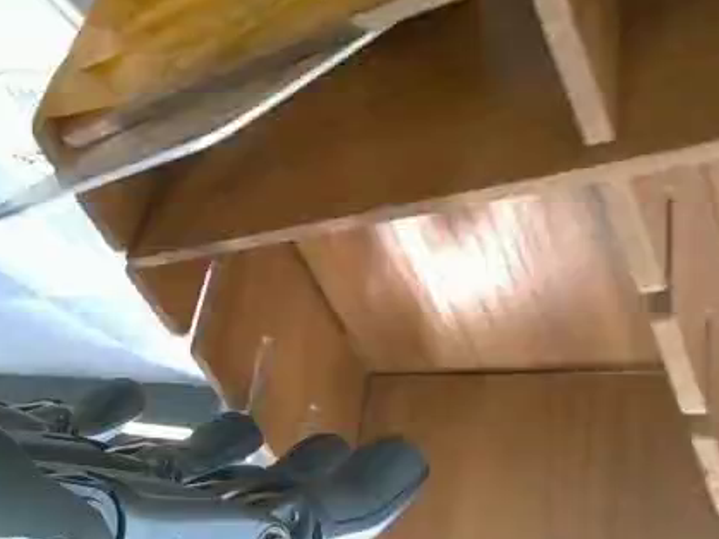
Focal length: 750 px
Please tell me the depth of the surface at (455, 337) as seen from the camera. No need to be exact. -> 22 cm
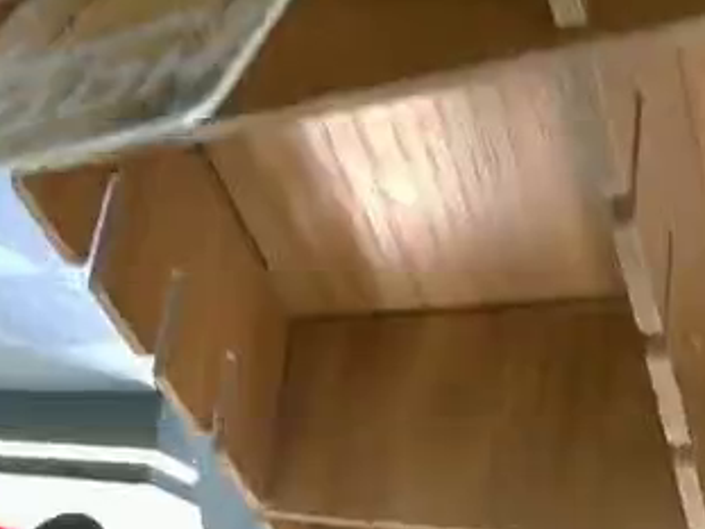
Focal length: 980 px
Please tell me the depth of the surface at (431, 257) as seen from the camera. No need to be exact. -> 22 cm
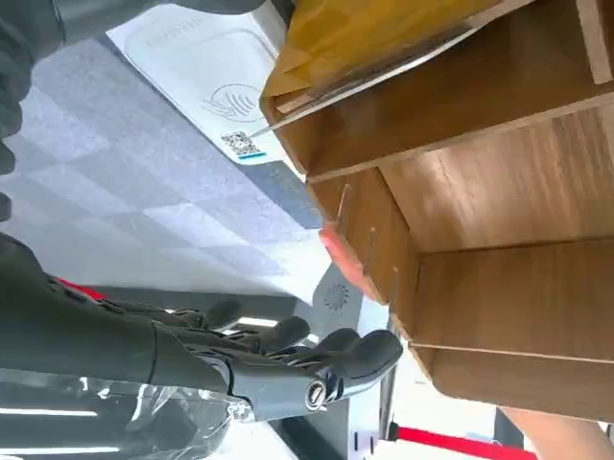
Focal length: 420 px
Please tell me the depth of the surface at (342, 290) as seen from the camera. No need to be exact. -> 143 cm
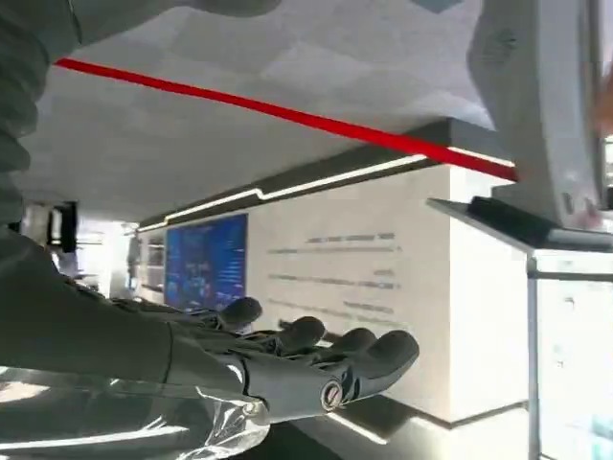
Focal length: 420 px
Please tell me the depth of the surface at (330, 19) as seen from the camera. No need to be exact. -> 198 cm
